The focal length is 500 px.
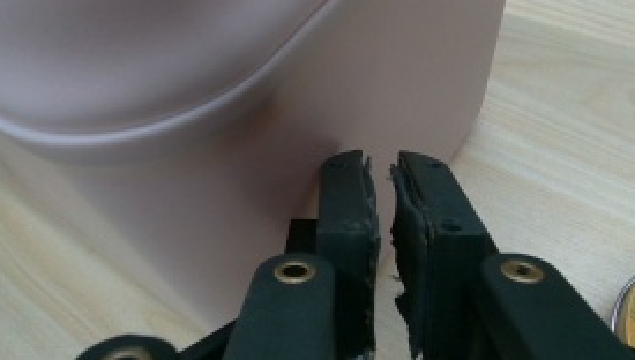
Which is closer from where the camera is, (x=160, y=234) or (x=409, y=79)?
(x=160, y=234)

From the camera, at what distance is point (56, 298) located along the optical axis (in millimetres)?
192

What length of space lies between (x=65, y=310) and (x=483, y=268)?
0.169 m

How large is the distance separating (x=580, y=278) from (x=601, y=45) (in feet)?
0.424

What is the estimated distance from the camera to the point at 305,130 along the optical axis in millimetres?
82

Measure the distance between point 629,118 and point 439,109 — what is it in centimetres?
10.8

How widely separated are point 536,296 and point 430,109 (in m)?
0.093

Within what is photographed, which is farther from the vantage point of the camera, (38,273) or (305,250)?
(38,273)

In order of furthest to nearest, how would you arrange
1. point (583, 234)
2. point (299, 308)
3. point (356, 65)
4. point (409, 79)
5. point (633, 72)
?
point (633, 72), point (583, 234), point (409, 79), point (356, 65), point (299, 308)

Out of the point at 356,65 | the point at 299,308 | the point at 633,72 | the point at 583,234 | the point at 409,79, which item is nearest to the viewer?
the point at 299,308

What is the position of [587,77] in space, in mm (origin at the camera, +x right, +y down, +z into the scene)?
(126, -48, 227)

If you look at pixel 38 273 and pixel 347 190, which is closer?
pixel 347 190

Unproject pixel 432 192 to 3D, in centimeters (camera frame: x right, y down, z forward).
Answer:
(2.0, 0.2, 8.8)

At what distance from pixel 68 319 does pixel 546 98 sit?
0.711 feet

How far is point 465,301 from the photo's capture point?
0.077 m

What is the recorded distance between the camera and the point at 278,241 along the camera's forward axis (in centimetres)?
9.7

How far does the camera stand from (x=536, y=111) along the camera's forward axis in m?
0.218

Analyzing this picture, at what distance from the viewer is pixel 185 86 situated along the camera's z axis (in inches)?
2.40

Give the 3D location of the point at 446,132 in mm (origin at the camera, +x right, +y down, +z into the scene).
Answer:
(47, -17, 180)

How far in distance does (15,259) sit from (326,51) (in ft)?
0.608

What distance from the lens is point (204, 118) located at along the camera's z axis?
62mm

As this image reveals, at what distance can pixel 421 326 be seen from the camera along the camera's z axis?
8.0 cm

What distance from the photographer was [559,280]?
0.069m
